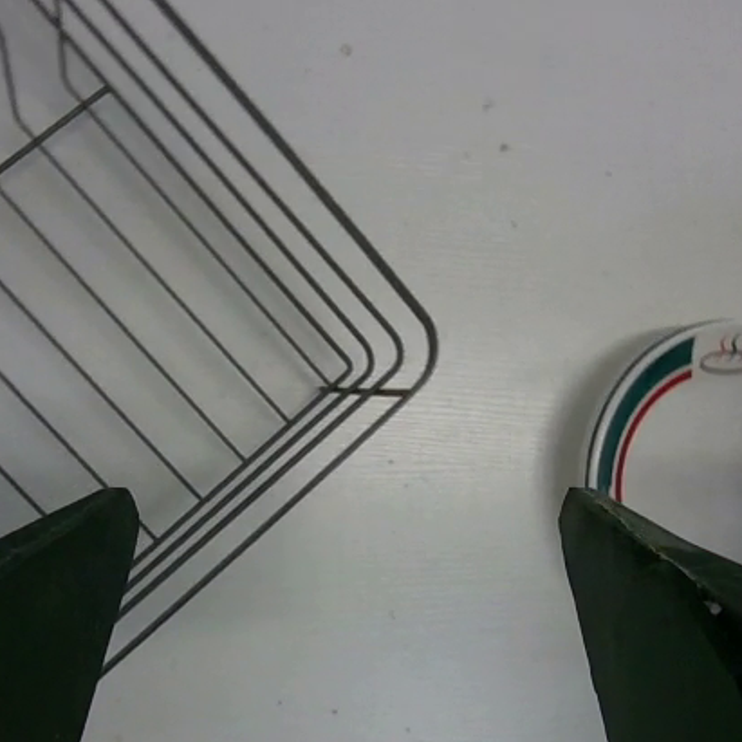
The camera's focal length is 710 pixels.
Question: Would the gripper still be short of the white plate seen at (733, 437) after advancing 41 centimeters in the direction it points?
Answer: no

Question: Give the horizontal offset in the image from the fingertips to the rack seen at (74, 278). Answer in centimetres.
Answer: Roughly 14.9 centimeters to the left for the rack seen at (74, 278).

Question: How far must I push the gripper forward so the fingertips line up with the rack seen at (74, 278), in centimetres?
Answer: Still 20.9 centimeters.

